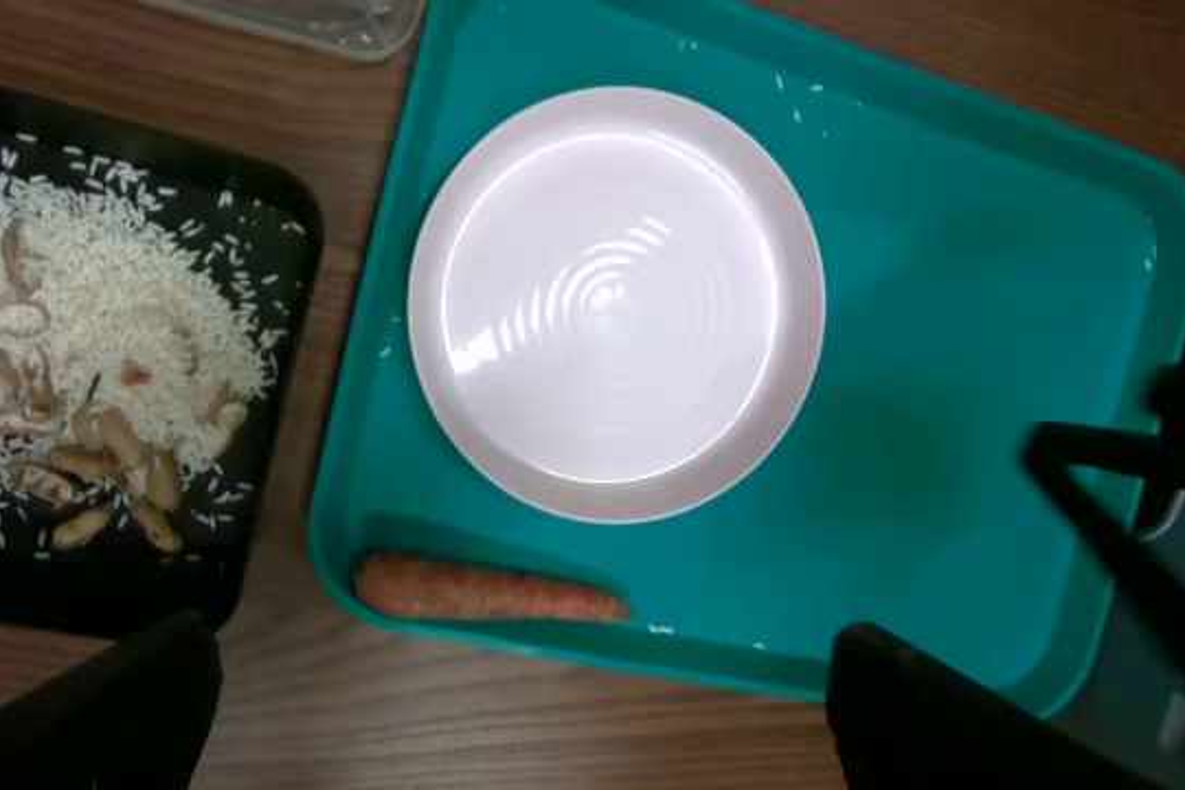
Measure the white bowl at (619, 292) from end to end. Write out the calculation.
Real span ≈ 19.0 cm
Opposite edges: (616, 88), (616, 521)
Span in pixels = 521 - 88 = 433 px
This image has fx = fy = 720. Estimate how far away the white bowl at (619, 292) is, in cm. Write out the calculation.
Distance = focal length × real span / span in pixels = 720 × 19.0 / 433 = 31.6 cm
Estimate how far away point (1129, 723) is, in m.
0.363
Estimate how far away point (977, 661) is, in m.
0.383
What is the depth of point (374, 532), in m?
0.319
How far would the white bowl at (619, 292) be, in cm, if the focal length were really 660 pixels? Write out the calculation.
Distance = focal length × real span / span in pixels = 660 × 19.0 / 433 = 29.0 cm
